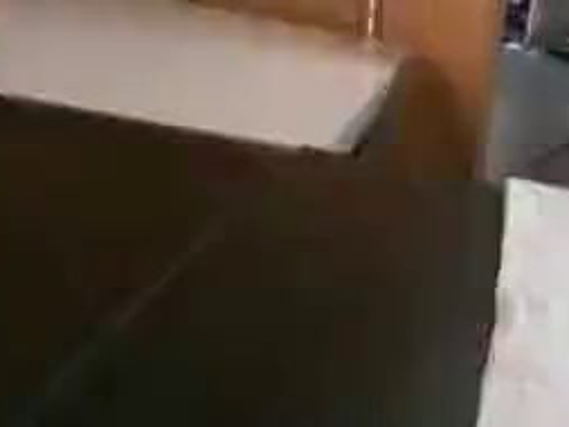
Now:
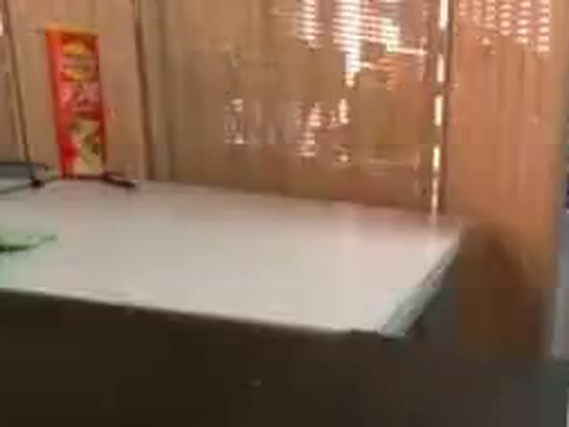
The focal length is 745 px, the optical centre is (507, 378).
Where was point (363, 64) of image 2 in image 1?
out of view
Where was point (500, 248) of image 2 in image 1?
[436, 81]
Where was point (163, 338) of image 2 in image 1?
[123, 142]
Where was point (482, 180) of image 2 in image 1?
[419, 6]
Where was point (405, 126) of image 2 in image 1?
out of view
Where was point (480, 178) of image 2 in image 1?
[416, 4]
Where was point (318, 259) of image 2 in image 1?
[258, 77]
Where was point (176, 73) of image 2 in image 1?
out of view
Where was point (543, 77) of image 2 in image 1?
out of view
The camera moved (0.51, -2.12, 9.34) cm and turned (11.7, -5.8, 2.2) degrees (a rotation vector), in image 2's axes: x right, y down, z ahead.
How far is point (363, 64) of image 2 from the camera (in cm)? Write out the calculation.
Same point in image 1: out of view, so can't triangulate
Depth by eye ≈ 116.0 cm
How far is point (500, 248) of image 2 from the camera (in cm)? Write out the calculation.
Same point in image 1: (436, 81)
Lens distortion: small
With the camera's turn undone = (436, 81) rotated by (-11.7, 5.8, -2.2) degrees = (506, 249)
Parallax in x = 506 − 500 = 6 px, too small to triangulate
Depth by eye ≈ 105.7 cm
